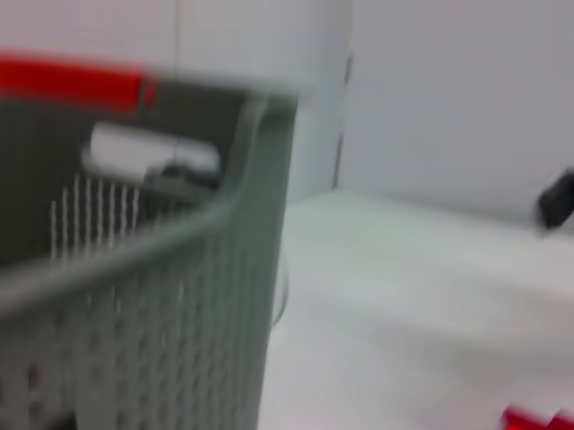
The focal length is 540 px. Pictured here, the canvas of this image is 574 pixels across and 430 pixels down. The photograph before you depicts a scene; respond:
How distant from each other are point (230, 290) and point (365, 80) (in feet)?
2.30

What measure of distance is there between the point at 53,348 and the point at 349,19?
807mm

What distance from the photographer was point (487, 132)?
80.4 centimetres

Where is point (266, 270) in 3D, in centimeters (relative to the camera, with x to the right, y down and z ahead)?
(-0.7, 2.4, 26.1)

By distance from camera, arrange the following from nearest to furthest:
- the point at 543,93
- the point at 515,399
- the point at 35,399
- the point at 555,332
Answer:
the point at 35,399 → the point at 515,399 → the point at 555,332 → the point at 543,93

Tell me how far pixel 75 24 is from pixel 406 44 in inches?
20.94

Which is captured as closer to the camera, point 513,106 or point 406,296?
point 406,296

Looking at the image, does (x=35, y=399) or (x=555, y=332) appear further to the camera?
(x=555, y=332)

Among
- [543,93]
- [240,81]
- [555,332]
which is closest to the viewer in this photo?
[555,332]

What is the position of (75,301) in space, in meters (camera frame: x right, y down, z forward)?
(-0.059, 0.024, 0.157)

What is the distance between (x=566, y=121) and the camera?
758mm

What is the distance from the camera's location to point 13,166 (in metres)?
0.38

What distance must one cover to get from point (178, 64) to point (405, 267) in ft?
1.20

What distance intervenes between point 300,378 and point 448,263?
14.05 inches

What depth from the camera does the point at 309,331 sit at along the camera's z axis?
1.659ft

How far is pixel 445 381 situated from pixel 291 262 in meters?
0.28

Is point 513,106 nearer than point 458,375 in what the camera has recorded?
No

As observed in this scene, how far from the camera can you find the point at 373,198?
2.953 feet

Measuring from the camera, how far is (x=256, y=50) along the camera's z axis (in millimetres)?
672

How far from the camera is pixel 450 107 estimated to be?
81.9 centimetres

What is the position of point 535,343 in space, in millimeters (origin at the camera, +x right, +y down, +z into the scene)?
(238, 116, 516)

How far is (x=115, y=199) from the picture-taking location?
35.8 centimetres

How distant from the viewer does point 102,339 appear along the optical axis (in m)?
0.17
